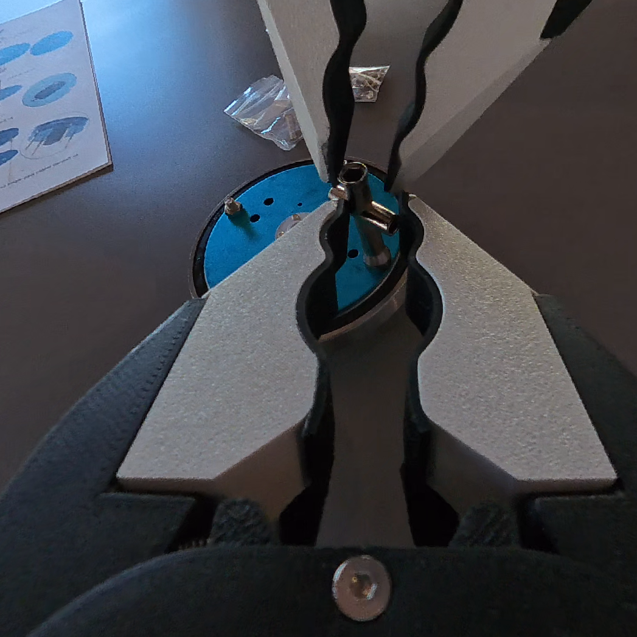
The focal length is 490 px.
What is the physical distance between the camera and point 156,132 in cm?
30.3

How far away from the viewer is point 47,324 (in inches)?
9.55

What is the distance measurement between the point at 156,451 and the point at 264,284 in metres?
0.038

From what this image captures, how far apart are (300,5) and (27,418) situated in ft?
0.632

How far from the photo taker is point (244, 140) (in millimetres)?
275

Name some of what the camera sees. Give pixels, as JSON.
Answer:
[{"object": "matt blue disc", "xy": [235, 250]}]

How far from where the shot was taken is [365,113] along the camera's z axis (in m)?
0.259

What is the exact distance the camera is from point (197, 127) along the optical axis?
0.295 m

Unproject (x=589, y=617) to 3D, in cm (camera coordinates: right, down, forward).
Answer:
(2.7, 2.9, 5.0)

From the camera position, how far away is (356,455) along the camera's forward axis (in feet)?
0.565

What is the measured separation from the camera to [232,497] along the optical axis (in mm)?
70

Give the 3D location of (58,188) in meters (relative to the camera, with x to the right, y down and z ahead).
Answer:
(-0.149, -0.079, 0.298)

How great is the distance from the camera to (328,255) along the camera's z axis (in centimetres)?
10.6
